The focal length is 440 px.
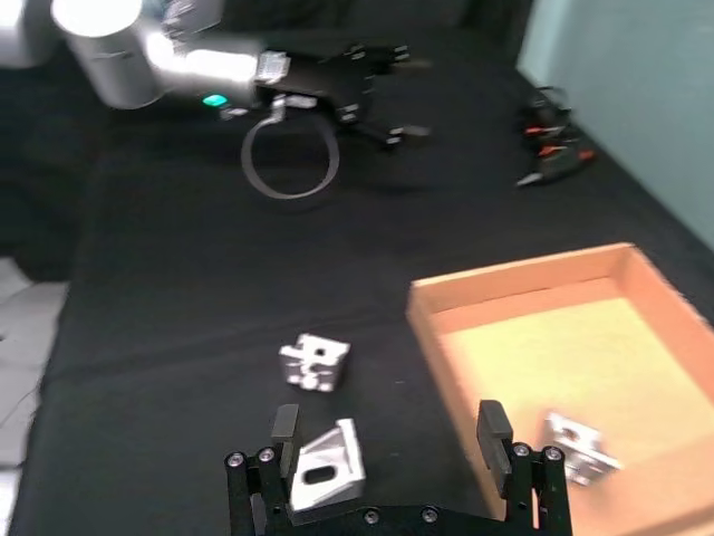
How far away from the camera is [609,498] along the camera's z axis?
10.84 inches

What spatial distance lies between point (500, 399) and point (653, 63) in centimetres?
76.7

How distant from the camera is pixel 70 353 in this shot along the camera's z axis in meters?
0.317

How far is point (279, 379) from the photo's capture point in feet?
1.030

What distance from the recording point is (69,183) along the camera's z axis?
0.943 meters

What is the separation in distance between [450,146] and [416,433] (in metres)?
0.355

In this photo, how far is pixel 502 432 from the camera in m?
0.144

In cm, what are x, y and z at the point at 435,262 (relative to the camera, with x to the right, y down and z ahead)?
(7.2, -0.5, 40.0)

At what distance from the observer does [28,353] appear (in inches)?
41.52

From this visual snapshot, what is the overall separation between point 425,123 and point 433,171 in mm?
102

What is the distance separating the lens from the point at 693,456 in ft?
0.974

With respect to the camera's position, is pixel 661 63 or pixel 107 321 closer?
pixel 107 321

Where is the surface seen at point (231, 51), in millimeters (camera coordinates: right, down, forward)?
(-102, -177, 356)

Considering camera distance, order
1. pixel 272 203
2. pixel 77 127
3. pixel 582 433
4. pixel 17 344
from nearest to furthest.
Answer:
pixel 582 433
pixel 272 203
pixel 77 127
pixel 17 344

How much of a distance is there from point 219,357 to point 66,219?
3.010 ft

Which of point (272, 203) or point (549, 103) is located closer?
point (272, 203)

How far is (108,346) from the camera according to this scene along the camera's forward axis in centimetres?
32.2

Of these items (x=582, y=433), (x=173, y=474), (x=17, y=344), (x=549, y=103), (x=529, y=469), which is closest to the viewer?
(x=529, y=469)

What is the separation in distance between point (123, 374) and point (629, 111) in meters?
0.936

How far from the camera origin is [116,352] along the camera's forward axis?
31.9 centimetres

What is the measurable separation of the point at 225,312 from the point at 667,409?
0.340 meters

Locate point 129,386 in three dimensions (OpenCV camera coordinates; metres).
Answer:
(-0.157, 0.082, 0.303)

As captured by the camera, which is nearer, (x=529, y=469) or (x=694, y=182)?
(x=529, y=469)
